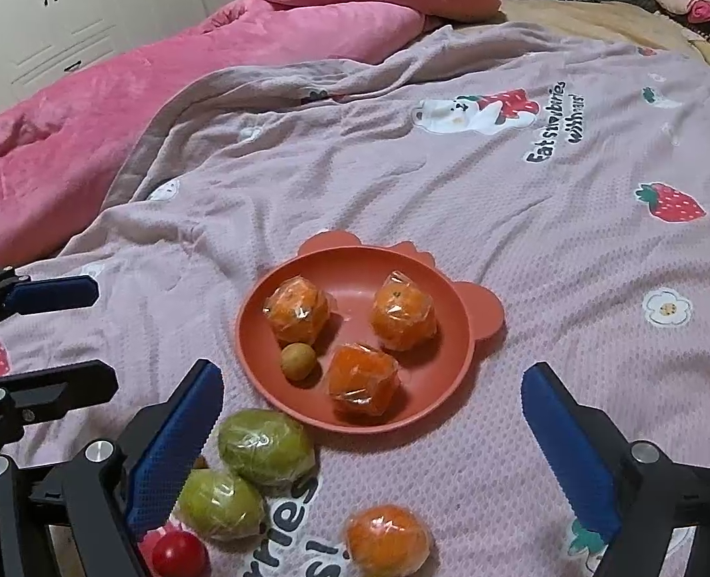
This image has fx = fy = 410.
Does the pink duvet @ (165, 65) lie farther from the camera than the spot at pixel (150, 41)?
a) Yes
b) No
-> b)
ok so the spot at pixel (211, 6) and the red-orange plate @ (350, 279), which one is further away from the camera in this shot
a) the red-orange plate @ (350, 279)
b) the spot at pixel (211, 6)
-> b)
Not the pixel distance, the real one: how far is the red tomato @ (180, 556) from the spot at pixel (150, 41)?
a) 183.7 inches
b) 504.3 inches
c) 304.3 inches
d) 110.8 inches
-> d)
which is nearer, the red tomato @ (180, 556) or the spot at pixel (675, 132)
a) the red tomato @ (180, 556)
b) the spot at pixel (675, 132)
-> a)
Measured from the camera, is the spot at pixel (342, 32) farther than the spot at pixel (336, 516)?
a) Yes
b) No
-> a)
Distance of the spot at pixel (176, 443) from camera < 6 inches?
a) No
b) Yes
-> b)
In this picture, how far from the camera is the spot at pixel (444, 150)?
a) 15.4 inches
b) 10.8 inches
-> a)
